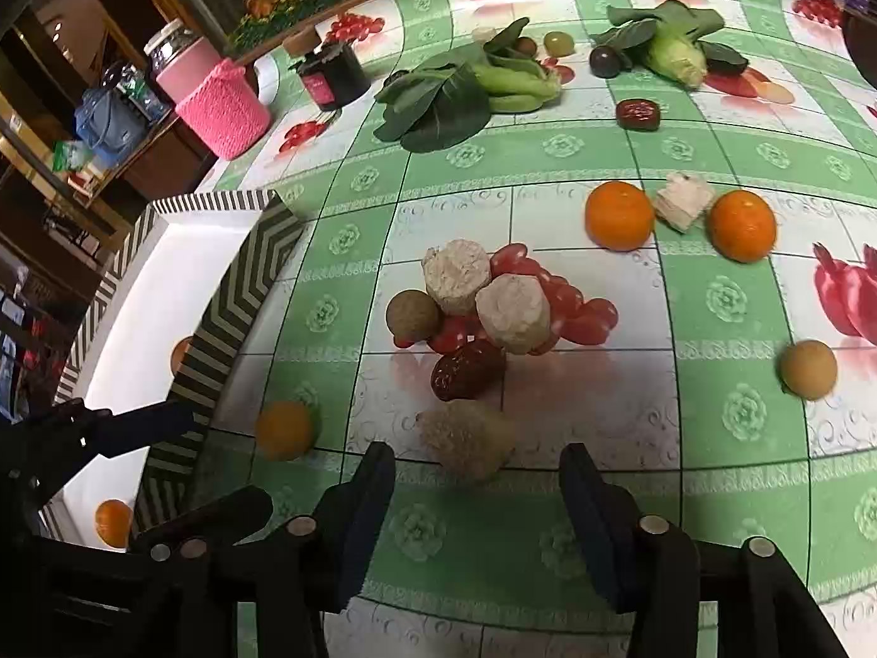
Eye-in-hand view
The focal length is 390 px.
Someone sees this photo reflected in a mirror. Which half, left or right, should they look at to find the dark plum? left
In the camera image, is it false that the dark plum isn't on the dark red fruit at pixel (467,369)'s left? no
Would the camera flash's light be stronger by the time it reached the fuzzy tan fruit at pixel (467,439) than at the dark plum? yes
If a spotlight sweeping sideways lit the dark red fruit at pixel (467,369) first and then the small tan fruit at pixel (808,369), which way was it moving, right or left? right
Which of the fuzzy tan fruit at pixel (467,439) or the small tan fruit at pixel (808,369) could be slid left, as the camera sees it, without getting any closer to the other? the fuzzy tan fruit
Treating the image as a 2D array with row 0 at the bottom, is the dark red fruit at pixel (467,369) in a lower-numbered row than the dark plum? yes
